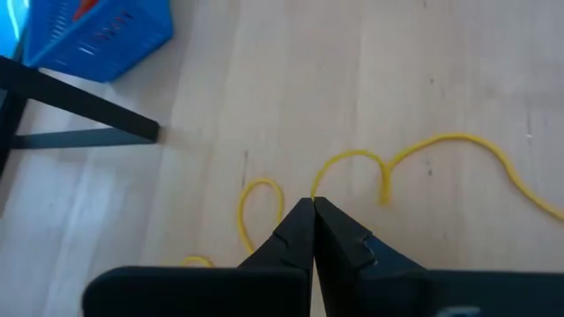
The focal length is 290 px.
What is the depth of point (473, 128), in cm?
12.9
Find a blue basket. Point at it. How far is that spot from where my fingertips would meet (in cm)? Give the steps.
Where the fingertips would meet: at (311, 211), depth ≈ 11.0 cm
Blue basket: at (91, 47), depth ≈ 21.8 cm
Ahead = object depth − fingertip depth = 21.8 − 11.0 = 10.8 cm
Right of the fingertips ≈ -16.0 cm
Down from the fingertips ≈ -10.7 cm
Straight-line distance = √(ahead² + right² + down²) = √(10.8² + (-16.0)² + (-10.7)²) = 22.1 cm
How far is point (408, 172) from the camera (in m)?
0.136
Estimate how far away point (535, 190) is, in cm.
11.4
